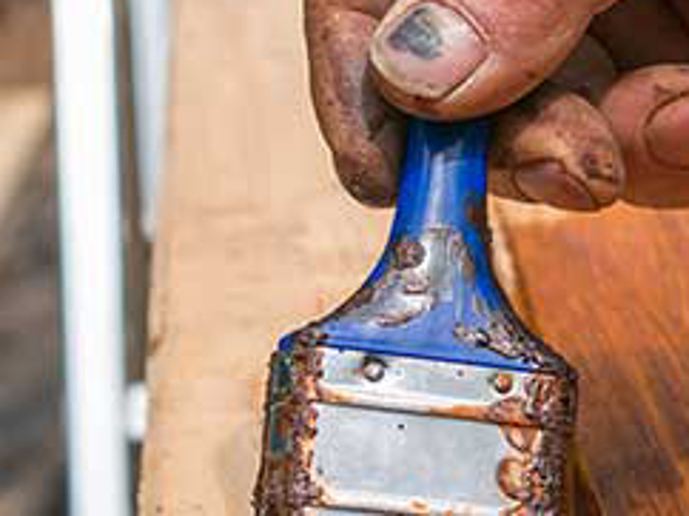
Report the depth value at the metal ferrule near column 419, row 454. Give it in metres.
about 0.590 m
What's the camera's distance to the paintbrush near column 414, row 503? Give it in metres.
about 0.588 m
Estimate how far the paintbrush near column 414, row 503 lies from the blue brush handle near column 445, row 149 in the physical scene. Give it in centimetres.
about 7.3 cm
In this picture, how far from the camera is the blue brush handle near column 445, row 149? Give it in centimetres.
about 63.0 cm
